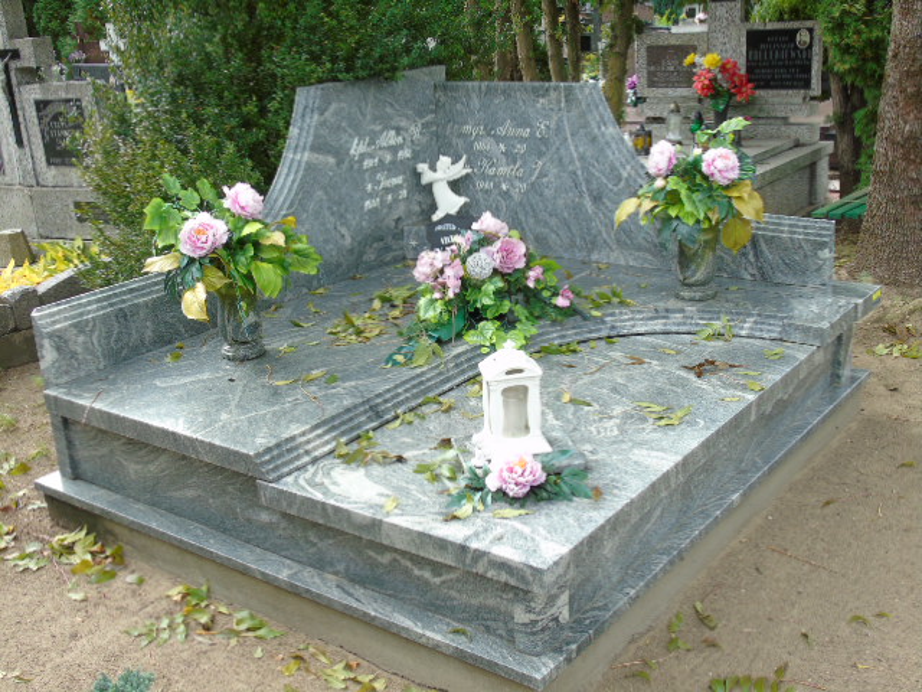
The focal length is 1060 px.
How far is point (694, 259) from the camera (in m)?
3.736
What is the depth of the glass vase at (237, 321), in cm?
337.5
